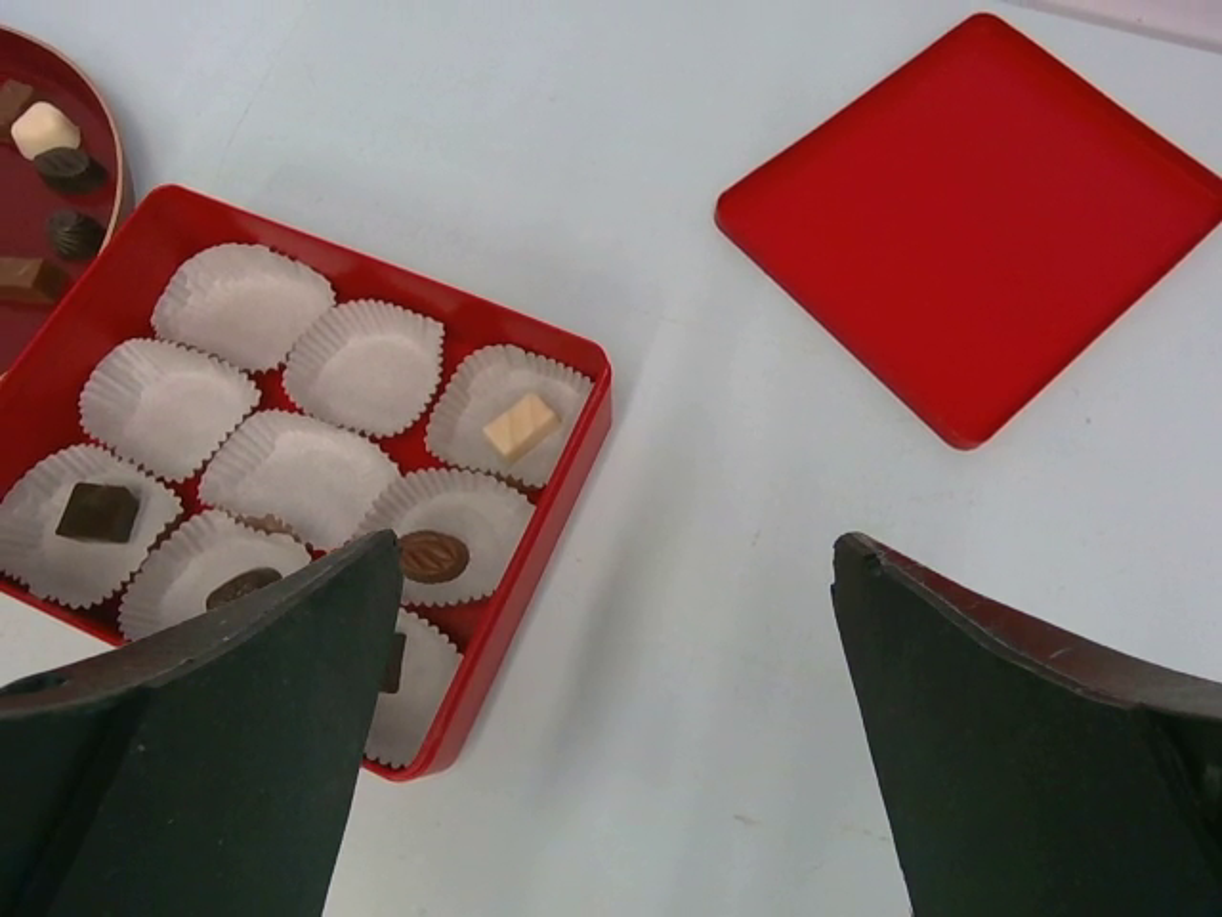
Camera distance of the red box @ 176,224? Answer: 379 mm.
To pick up the tan cube @ 527,421, how wide is it across? Answer: 23 mm.
Can you see whether the tan cube @ 527,421 or the red plate @ 982,211 is farther from the camera? Answer: The red plate.
Tell me the distance from the viewpoint to the dark round chocolate @ 430,558. Answer: 346 mm.
Looking at this picture, how long is the tan cube @ 527,421? Answer: 33 mm.
